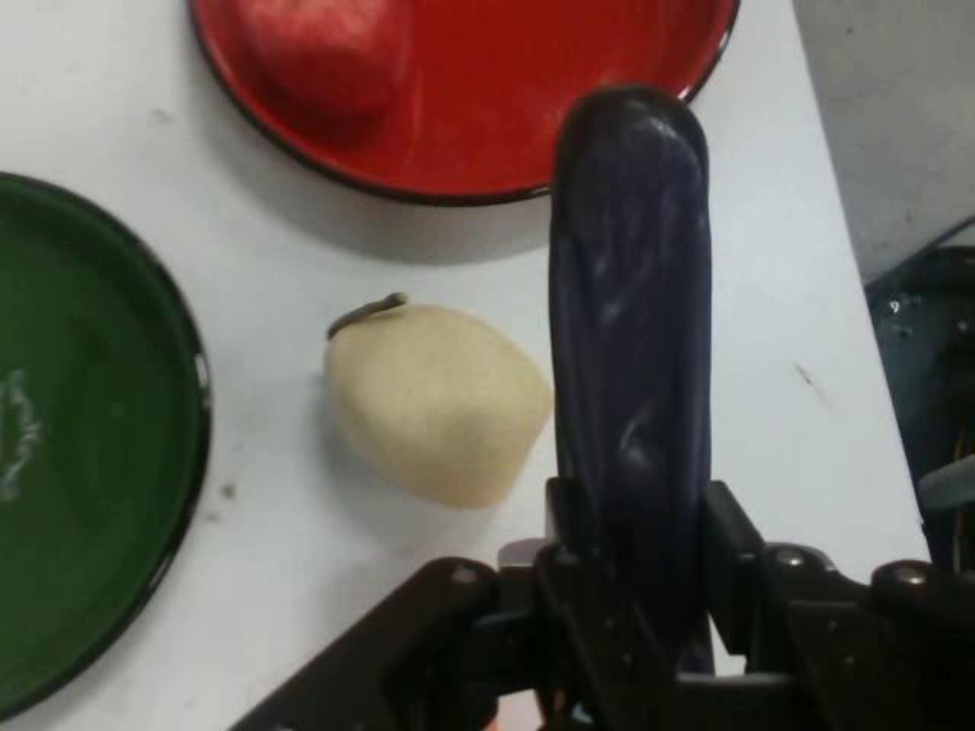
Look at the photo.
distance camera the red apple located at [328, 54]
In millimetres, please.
Its depth is about 370 millimetres.
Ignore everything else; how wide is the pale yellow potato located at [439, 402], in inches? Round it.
Somewhere near 3 inches.
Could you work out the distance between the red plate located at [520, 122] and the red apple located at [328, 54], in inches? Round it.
Roughly 4 inches in a straight line.
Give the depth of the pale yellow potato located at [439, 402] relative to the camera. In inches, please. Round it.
13 inches.
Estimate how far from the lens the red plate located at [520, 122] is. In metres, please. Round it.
Maybe 0.41 metres.
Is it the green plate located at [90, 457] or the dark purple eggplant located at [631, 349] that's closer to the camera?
It looks like the dark purple eggplant is nearer.
